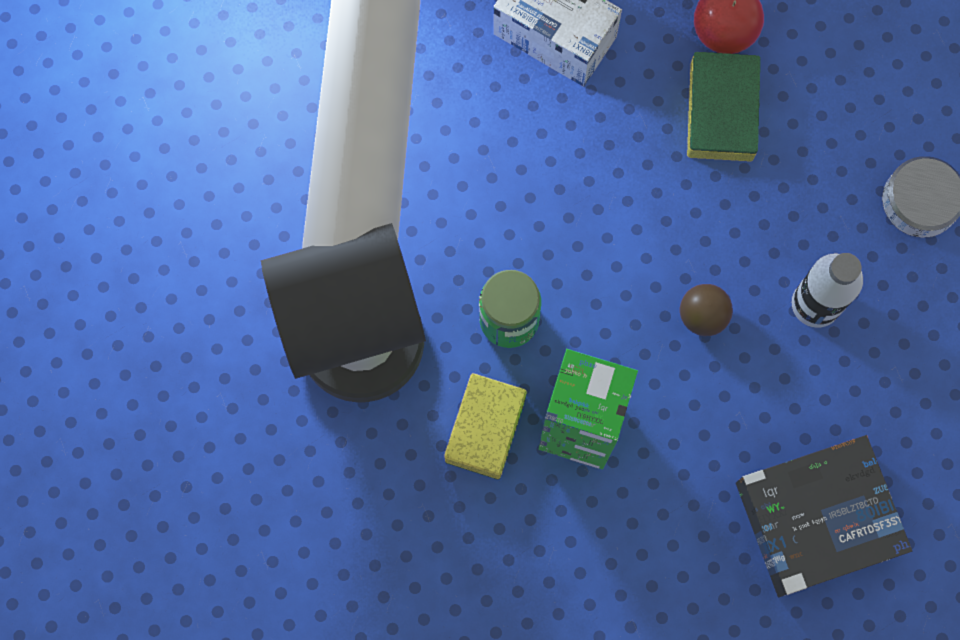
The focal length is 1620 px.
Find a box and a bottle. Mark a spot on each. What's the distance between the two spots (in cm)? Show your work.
Box: pixel (823, 516), depth ≈ 167.3 cm
Bottle: pixel (828, 289), depth ≈ 165.5 cm
Gap across the image ≈ 23.3 cm
Depth gap = 167.3 - 165.5 = 1.8 cm
Total distance = √(gap across the image² + depth gap²) = √(23.3² + 1.8²) = 23.4 cm
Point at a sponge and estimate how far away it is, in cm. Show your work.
Location: (724, 106)
Edge pixels: (722, 159), (726, 53)
Size in pixels = √((726 - 722)² + (159 - 53)²) = 106 px
Physical size ≈ 12.2 cm
Depth = focal length · physical size / size in pixels = 1620 · 12.2 / 106 = 186.5 cm
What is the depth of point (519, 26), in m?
1.784
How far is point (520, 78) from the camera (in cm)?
183.8
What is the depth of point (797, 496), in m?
1.678
